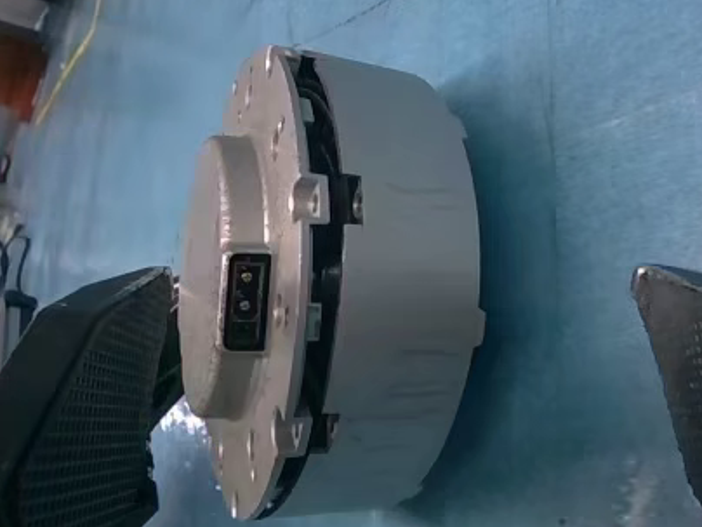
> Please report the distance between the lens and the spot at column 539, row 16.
13.6 centimeters
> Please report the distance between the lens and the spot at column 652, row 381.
10.6 centimeters
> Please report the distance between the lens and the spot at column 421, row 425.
11.5 centimeters
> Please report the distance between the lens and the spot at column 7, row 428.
6.3 centimeters
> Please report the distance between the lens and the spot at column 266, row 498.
11.5 centimeters
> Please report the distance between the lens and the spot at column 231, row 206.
11.8 centimeters
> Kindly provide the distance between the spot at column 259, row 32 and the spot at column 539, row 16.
15.1 centimeters
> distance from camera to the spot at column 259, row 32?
26.2 centimeters
